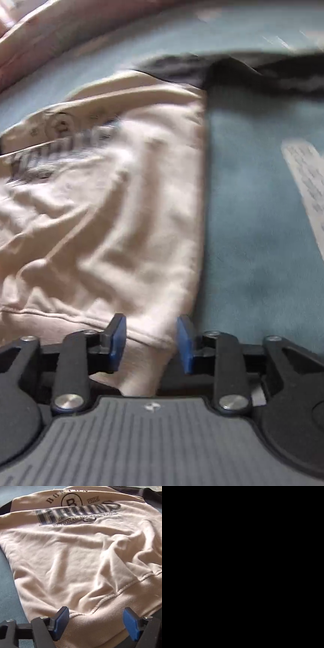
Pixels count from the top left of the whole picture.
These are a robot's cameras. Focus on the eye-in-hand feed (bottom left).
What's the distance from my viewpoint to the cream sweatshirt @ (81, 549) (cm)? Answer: Approximately 29.8 centimeters
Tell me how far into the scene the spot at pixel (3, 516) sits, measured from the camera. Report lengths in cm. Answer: Approximately 34.3 centimeters
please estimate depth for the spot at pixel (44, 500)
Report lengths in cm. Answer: Approximately 40.2 centimeters
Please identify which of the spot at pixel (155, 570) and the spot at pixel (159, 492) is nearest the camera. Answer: The spot at pixel (155, 570)
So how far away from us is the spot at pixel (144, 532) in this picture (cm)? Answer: Approximately 34.0 centimeters
